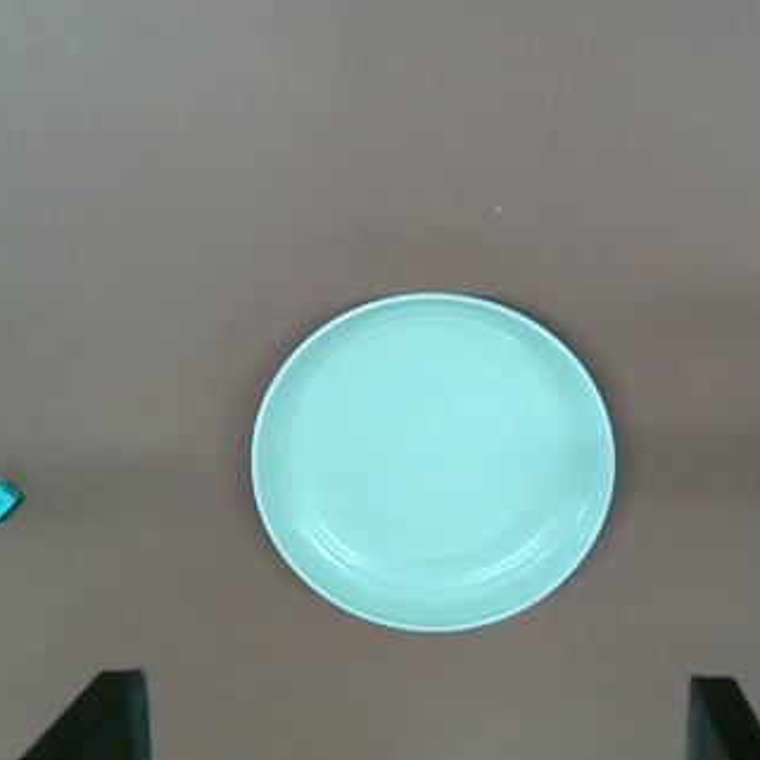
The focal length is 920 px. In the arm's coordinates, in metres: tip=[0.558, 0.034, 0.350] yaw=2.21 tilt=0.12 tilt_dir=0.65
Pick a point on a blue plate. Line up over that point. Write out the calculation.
Blue plate: at (431, 459)
Where the gripper would land: (460, 323)
Gap right in the picture ≈ -0.018 m
Gap up in the picture ≈ -0.080 m
Picture right, in the arm's axes = (cos(yaw), sin(yaw)) = (cos(2.21), sin(2.21)) = (-0.597, 0.803)
Picture up, in the arm's axes = (-sin(yaw), cos(yaw)) = (-0.803, -0.597)
Move = gap right × picture right + gap up × picture up = -0.018 × (-0.597, 0.803) + (-0.080) × (-0.803, -0.597) = (0.075, 0.033) m
Target = tip + move = (0.558, 0.034) + (0.075, 0.033) = (0.633, 0.067) m
Length of the move = √(0.075² + 0.033²) = 0.082 m
Lined up to begin with (within 0.02 m)? 0.082 ≥ 0.02, so no
